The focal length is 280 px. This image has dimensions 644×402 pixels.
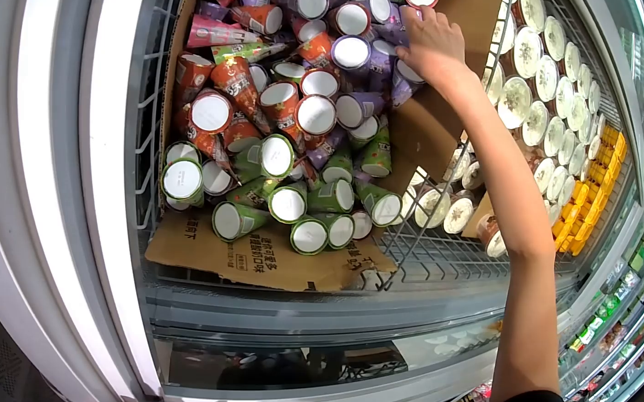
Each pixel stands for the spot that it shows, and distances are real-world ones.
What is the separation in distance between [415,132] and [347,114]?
11.7 centimetres

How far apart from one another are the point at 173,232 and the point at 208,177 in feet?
0.347

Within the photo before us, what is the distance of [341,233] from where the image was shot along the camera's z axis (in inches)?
18.35

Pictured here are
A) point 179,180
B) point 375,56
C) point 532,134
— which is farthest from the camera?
point 532,134

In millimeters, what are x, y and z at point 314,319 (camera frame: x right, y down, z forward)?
(-9, 175, 390)

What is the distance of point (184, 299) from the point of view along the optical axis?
0.327m

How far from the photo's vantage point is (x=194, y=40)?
345mm

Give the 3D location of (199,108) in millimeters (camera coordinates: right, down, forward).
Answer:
(-162, -126, 338)

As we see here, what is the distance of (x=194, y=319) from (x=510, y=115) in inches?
24.62

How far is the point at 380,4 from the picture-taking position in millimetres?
378

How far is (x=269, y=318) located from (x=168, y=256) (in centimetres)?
16.3

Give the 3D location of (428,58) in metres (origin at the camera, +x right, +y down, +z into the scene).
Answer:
(0.120, -0.154, 0.264)

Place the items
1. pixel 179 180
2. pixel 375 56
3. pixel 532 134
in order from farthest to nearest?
1. pixel 532 134
2. pixel 375 56
3. pixel 179 180

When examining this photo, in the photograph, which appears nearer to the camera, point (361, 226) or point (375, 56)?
point (375, 56)

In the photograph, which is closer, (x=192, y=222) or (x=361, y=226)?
(x=192, y=222)

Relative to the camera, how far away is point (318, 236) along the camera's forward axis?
441mm

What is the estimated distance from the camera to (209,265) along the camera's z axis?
340 millimetres

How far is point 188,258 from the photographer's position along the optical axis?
333 millimetres

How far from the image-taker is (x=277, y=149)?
0.375 meters

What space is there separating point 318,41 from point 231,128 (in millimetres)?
187

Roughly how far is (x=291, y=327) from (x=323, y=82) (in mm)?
369

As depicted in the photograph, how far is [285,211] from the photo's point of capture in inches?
17.20
